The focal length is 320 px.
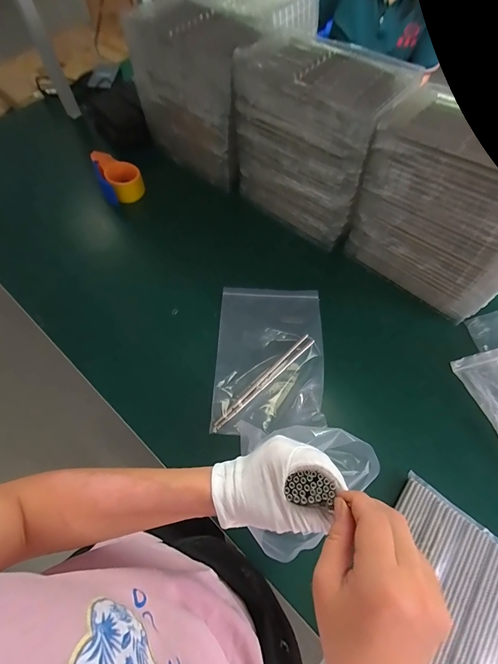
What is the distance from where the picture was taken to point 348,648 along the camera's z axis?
0.612 ft

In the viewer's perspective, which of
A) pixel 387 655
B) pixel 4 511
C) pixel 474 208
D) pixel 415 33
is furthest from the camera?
pixel 415 33

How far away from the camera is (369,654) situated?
0.598 ft

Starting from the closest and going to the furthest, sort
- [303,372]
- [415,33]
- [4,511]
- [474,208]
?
[4,511] < [474,208] < [303,372] < [415,33]

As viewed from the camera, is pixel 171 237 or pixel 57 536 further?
pixel 171 237

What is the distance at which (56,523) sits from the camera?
0.263 metres

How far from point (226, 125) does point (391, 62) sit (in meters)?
0.297

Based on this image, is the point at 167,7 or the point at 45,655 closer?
the point at 45,655

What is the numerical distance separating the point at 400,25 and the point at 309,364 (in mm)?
1027

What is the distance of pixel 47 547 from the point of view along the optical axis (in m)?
0.261

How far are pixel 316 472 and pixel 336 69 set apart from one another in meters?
0.610

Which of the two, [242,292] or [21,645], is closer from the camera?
[21,645]

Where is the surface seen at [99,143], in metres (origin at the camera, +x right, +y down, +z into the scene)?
(-0.378, -0.479, 0.803)

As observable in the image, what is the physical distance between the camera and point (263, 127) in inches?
22.66

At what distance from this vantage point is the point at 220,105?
1.987ft

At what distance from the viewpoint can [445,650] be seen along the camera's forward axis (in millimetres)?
393

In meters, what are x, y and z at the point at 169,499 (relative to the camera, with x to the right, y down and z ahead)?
(-0.072, 0.151, 0.285)

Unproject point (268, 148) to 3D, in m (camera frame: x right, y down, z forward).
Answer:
(0.037, -0.351, 0.604)

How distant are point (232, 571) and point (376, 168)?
23.99 inches

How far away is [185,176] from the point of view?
2.781ft

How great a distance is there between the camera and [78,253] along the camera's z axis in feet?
3.003

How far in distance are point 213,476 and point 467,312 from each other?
0.547 metres

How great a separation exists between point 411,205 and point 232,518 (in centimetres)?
52.3
